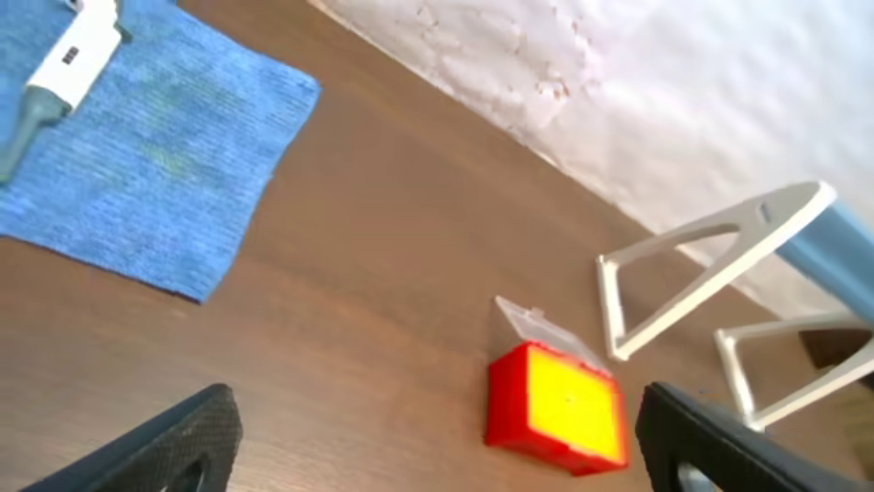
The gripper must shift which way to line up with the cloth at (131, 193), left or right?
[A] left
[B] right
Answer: A
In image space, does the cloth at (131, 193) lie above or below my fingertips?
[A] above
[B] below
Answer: A
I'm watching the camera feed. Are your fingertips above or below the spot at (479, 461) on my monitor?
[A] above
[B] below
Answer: A
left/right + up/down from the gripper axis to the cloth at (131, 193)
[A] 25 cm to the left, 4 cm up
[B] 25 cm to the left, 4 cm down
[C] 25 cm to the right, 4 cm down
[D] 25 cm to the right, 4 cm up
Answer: B
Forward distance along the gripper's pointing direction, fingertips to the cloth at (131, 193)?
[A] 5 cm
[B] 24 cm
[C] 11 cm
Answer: B
